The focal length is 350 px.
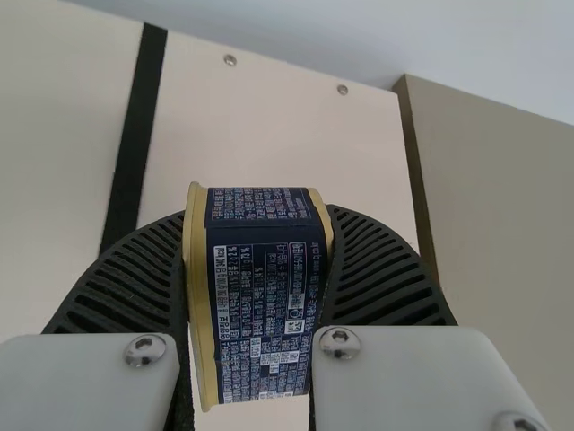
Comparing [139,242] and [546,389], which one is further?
[546,389]

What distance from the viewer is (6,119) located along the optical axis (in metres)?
0.280

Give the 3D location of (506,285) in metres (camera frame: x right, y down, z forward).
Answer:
(0.266, 0.086, 0.425)

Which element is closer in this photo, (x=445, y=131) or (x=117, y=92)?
(x=117, y=92)

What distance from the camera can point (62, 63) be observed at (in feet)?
1.021

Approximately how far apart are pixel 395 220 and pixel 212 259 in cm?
32.0

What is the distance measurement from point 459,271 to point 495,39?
11.53 inches

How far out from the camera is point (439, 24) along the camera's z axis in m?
0.413

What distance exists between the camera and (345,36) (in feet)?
1.381

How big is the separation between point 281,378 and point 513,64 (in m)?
0.536

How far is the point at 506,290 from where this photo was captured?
423 mm

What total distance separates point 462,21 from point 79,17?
1.359ft

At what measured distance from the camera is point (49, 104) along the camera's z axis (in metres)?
0.296

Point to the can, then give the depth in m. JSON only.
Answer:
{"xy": [265, 304], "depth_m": 0.106}

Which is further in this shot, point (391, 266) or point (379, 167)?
point (379, 167)

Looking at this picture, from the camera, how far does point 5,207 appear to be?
0.259 metres

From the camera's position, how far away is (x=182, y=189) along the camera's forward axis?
31.2 centimetres

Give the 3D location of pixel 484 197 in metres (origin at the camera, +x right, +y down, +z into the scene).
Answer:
(0.261, -0.023, 0.463)
